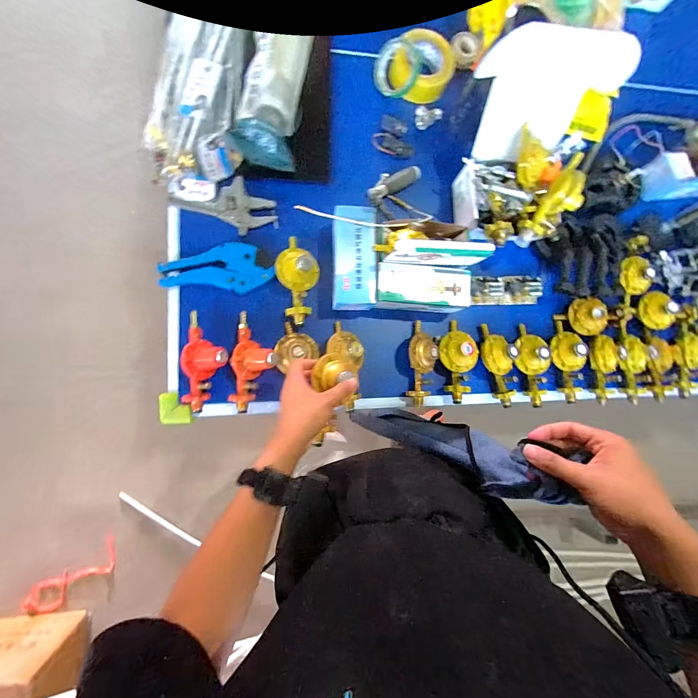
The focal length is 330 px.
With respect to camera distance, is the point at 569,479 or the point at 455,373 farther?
the point at 455,373

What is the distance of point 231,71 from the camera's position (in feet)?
2.161

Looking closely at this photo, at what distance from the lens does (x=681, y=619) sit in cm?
28.7

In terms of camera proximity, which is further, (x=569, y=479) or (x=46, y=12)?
(x=46, y=12)

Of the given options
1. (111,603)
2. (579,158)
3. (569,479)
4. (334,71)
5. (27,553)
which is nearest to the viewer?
(569,479)

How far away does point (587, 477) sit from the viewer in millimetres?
344

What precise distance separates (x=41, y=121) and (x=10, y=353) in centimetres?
80.0

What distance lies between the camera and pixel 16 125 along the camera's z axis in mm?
1021

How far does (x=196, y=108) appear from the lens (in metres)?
0.613

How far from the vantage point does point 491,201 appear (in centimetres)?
63.3

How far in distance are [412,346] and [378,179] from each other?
357 millimetres

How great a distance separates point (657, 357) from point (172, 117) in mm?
1119

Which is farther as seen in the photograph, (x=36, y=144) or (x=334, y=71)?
(x=36, y=144)

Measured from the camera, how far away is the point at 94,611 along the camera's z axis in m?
1.285

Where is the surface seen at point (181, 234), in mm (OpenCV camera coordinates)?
(-325, -222, 644)

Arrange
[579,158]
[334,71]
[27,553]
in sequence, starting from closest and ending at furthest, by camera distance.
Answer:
[579,158]
[334,71]
[27,553]

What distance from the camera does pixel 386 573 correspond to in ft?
1.173

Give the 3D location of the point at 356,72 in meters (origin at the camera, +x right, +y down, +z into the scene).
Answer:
(0.016, -0.588, 0.707)

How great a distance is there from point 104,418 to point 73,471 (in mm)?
246

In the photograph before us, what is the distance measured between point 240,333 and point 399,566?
456mm

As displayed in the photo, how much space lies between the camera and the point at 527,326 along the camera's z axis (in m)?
0.739

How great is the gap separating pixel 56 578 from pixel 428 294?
1.667m

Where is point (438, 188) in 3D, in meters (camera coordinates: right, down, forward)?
(0.194, -0.348, 0.720)
